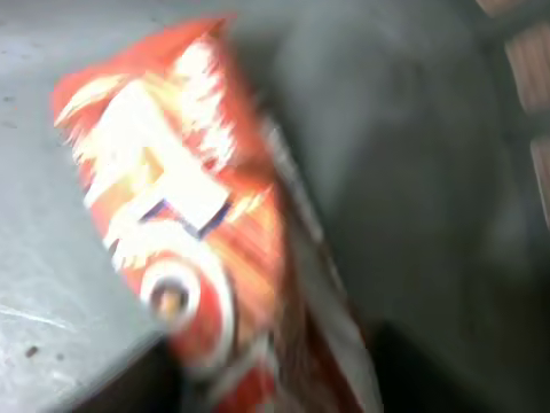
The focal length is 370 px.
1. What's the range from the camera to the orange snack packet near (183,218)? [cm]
6.9 centimetres
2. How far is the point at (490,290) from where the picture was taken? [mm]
117 millimetres
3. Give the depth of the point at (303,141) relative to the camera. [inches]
4.2 inches
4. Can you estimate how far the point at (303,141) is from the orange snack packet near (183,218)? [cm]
5.0 centimetres
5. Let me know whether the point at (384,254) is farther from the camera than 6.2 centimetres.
yep
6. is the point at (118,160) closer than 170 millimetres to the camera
yep
